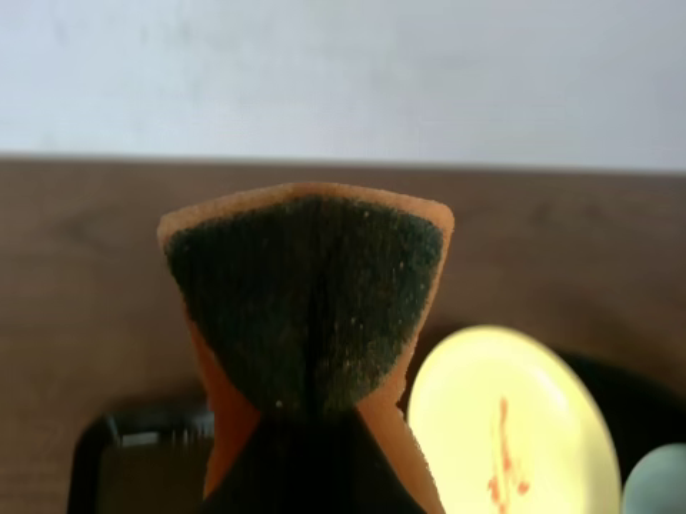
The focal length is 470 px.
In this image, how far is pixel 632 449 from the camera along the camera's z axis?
421mm

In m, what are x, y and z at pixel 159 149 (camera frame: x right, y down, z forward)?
(-0.201, -0.118, 0.494)

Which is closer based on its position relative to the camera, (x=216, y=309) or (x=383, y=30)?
(x=216, y=309)

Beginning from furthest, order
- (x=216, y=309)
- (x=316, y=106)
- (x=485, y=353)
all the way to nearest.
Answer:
(x=316, y=106)
(x=485, y=353)
(x=216, y=309)

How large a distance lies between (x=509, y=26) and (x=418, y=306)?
49.6cm

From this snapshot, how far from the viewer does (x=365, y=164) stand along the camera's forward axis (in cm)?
58.8

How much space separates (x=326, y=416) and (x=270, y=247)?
31 mm

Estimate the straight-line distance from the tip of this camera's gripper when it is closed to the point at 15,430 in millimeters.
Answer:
321

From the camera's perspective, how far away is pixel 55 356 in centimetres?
34.6

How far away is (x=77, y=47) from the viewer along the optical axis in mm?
389

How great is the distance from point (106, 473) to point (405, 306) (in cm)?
31.0

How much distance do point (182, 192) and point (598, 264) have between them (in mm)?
495

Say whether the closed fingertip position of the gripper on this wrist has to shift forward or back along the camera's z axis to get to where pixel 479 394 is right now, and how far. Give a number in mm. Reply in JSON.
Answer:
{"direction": "forward", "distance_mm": 301}

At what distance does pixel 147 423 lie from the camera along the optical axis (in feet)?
1.053

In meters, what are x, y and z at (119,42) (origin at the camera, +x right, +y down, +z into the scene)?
(-0.198, -0.191, 0.396)

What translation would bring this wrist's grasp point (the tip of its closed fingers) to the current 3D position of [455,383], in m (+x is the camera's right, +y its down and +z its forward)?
(0.100, 0.071, 0.297)

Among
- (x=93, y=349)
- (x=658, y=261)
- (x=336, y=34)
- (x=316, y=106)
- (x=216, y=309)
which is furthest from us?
(x=658, y=261)

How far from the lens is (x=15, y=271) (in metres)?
0.379

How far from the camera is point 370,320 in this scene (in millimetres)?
85

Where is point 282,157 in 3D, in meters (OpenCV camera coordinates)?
(-0.073, -0.117, 0.546)

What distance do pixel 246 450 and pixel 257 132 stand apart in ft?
1.565

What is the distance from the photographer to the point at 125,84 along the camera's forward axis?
427 millimetres

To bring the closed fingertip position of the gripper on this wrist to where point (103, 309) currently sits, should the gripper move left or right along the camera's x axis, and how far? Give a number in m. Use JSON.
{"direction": "left", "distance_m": 0.196}

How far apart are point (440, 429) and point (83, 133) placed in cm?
43.9

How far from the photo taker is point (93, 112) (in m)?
0.440

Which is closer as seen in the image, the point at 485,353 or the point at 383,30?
the point at 485,353

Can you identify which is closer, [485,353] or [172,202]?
[485,353]
